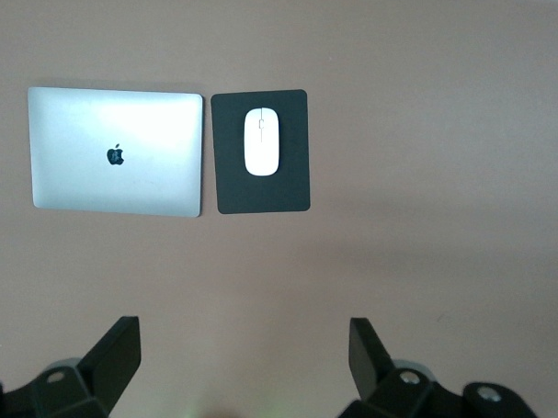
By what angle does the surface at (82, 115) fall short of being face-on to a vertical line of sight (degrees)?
2

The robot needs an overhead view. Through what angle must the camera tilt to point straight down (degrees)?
10

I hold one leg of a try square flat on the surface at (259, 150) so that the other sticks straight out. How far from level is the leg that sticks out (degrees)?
89

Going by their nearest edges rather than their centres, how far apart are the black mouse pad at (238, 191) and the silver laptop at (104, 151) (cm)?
1.5

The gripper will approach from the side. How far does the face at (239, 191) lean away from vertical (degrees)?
90

